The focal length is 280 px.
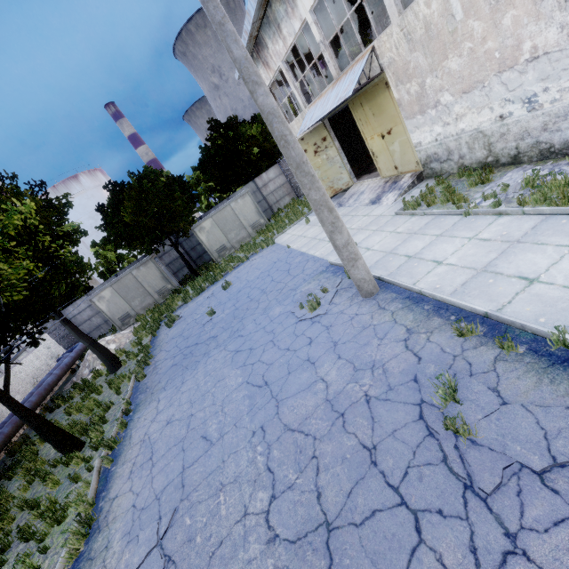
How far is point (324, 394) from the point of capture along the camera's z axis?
17.9 feet

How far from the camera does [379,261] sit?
8.47m

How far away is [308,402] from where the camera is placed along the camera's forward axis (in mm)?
5504

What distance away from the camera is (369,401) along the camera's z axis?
15.6 ft

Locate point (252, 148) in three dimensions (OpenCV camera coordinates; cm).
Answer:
(-302, -1270, 2647)

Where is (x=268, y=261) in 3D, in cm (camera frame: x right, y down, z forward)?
(-88, -122, 1526)

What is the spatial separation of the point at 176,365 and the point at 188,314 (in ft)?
17.2

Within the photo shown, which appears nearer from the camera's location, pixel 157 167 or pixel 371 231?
pixel 371 231

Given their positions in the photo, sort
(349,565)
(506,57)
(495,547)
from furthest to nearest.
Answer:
(506,57) → (349,565) → (495,547)

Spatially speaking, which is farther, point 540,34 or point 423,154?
point 423,154

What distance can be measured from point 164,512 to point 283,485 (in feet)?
8.52

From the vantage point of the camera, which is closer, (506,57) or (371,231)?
(506,57)

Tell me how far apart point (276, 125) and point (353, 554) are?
6.78 metres

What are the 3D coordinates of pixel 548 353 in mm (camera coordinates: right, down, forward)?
(3547, 927, 3828)

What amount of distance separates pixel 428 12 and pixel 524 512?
11401mm

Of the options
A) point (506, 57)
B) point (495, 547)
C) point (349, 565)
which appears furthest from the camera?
point (506, 57)

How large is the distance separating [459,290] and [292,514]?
4.91 m

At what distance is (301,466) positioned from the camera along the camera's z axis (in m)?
4.48

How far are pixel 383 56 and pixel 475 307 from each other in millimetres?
9974

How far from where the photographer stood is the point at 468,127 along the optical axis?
9.18 meters

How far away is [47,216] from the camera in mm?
13219

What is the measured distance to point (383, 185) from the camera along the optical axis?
13805 mm

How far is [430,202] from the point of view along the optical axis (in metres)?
9.49
